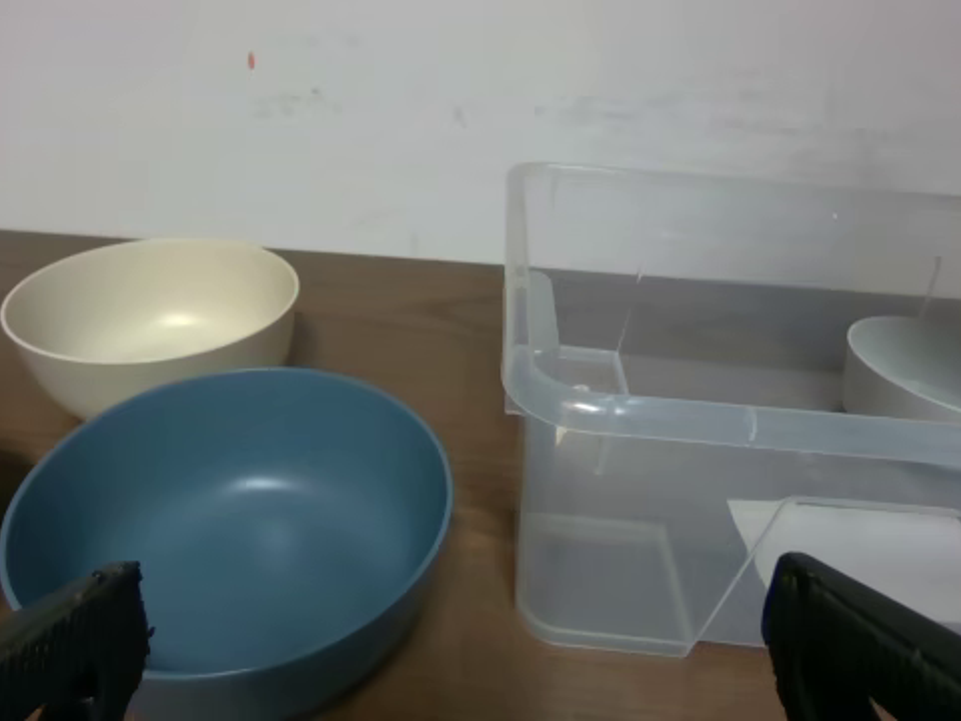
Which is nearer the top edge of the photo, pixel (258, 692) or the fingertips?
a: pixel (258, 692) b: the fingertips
b
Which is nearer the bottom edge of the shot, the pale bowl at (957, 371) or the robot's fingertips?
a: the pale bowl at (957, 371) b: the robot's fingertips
b
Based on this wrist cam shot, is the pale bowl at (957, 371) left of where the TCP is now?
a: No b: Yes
a
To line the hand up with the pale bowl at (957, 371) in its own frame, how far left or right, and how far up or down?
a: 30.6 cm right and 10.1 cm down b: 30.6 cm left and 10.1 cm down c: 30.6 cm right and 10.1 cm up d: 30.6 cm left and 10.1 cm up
a
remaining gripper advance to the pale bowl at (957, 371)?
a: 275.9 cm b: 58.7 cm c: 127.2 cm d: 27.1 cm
d
